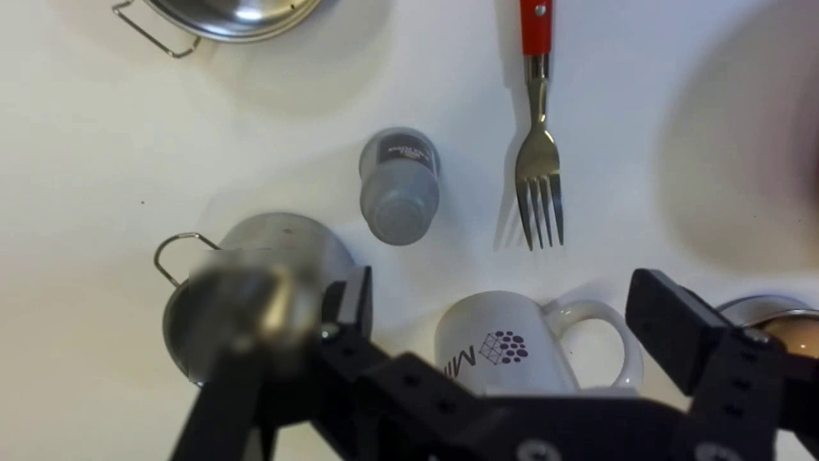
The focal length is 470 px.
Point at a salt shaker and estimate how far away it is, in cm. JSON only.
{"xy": [399, 182], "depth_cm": 19.6}
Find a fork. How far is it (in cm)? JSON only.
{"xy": [539, 153], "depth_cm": 24.8}
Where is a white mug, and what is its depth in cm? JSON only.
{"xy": [506, 346], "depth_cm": 23.2}
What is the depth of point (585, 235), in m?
0.273
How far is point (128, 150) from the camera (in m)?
0.257
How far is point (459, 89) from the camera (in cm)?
23.9
